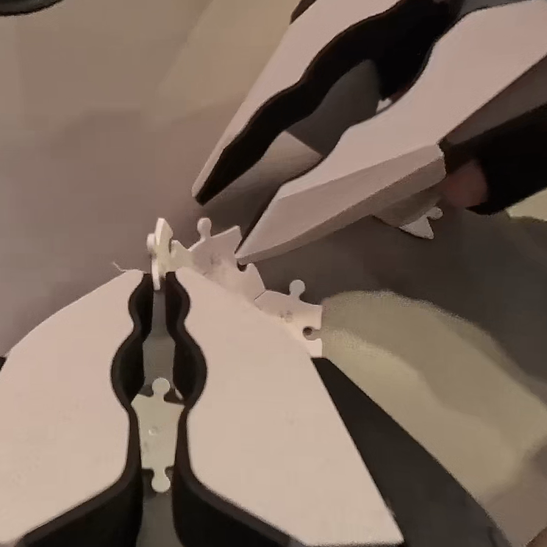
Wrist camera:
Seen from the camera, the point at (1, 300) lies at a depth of 14 centimetres.
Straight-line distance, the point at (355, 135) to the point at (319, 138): 6 centimetres.
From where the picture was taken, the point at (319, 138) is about 21 centimetres away.
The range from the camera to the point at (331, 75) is 18 centimetres.
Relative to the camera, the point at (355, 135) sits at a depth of 16 centimetres.
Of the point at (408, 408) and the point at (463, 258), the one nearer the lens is the point at (408, 408).
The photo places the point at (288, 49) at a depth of 18 centimetres.
